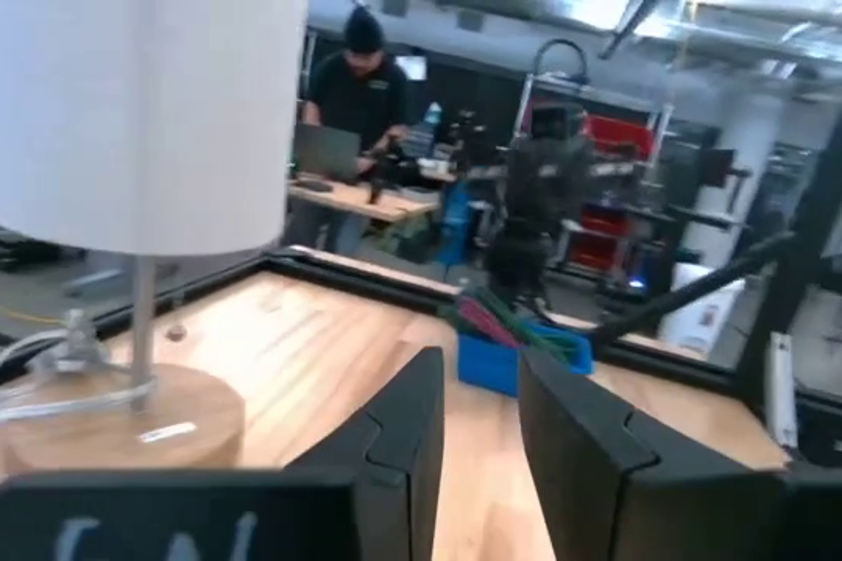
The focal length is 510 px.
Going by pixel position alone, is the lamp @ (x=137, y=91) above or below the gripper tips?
above

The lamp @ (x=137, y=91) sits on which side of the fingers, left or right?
left

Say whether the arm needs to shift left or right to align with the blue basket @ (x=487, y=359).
right

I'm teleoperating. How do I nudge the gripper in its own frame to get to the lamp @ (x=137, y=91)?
left by 145 millimetres, up by 61 millimetres, forward by 143 millimetres

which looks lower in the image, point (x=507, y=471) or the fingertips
point (x=507, y=471)

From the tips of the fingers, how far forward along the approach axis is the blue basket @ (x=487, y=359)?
roughly 395 millimetres

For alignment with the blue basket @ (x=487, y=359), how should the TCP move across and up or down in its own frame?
right by 42 millimetres, down by 209 millimetres

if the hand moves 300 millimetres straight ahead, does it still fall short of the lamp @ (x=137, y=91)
no

